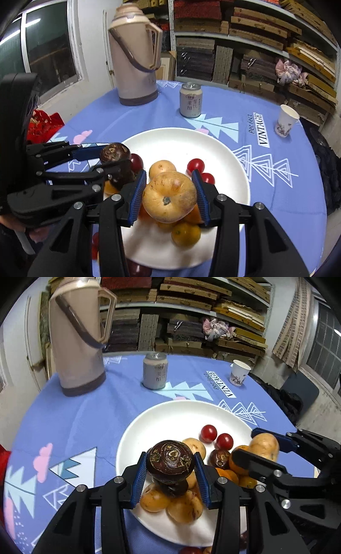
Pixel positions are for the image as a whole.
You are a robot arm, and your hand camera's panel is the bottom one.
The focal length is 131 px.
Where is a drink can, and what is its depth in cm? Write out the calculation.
Position in the image: (155, 374)
Edges: (142, 370), (167, 371)
Apparent size = √((167 - 142)² + (371 - 370)²) = 25 px
True size ≈ 6.3 cm
Depth = focal length × true size / apparent size = 131 × 6.3 / 25 = 33.0 cm
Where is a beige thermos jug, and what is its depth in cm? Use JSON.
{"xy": [78, 334], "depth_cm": 19.0}
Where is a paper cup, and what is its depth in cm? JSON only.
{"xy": [239, 372], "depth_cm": 40.0}
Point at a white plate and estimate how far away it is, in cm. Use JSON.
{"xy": [161, 417], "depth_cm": 24.6}
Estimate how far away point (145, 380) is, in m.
0.334
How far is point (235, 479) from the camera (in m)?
0.154
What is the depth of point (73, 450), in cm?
19.2
